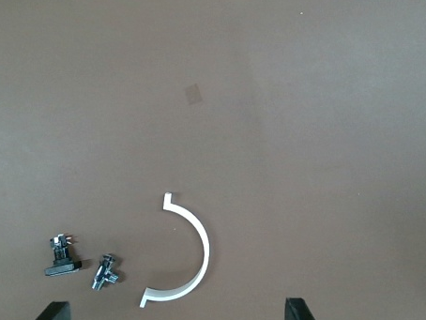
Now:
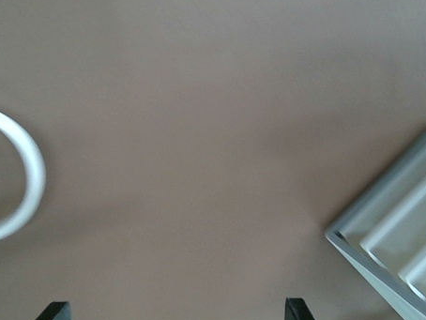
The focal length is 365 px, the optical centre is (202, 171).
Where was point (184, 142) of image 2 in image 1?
[312, 235]
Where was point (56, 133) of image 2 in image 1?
[222, 226]
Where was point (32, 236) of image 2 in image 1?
[198, 299]
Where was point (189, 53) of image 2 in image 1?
[316, 171]
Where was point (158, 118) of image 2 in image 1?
[293, 217]
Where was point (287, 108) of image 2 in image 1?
[397, 211]
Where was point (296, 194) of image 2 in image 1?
[412, 285]
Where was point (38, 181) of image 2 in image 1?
[207, 259]
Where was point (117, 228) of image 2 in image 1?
[259, 300]
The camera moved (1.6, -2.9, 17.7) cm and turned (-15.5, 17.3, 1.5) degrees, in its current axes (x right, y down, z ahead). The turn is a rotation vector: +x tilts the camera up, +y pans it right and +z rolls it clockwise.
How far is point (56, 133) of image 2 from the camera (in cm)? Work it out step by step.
Same point in image 1: (222, 226)
Lens distortion: small
Without the rotation = (222, 226) rotated by (15.5, -17.3, -1.5) degrees = (109, 127)
Parallax in x = 109 − 56 = 53 px
Pixels from centre = 109 − 202 = -93 px
Depth = (focal length × move right − pixels from centre × move ahead) ÷ parallax = (365 × 1.6 − (-93) × 17.7) ÷ 53 = (584 − (-1646.1)) ÷ 53 = 2230.1 ÷ 53 = 42.1 cm
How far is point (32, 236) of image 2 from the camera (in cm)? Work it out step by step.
Same point in image 1: (198, 299)
Lens distortion: small
Without the rotation = (198, 299) rotated by (15.5, -17.3, -1.5) degrees = (89, 200)
Parallax in x = 89 − 32 = 57 px
Pixels from centre = 89 − 202 = -113 px
Depth = (focal length × move right − pixels from centre × move ahead) ÷ parallax = (365 × 1.6 − (-113) × 17.7) ÷ 57 = (584 − (-2000.1)) ÷ 57 = 2584.1 ÷ 57 = 45.3 cm
